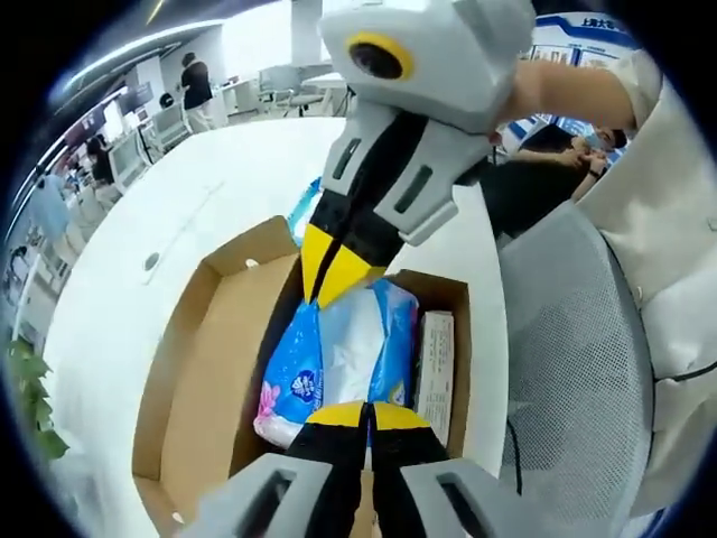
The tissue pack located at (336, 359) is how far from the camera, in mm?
I'd say 138 millimeters.

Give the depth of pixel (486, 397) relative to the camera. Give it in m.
The camera is 0.228 meters from pixel (486, 397).

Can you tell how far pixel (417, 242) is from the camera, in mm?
I'd estimate 111 millimeters.

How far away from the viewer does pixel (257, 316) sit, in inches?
Somewhere near 7.0 inches.

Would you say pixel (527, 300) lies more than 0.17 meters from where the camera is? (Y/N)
Y

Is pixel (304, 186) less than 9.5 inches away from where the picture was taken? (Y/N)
N

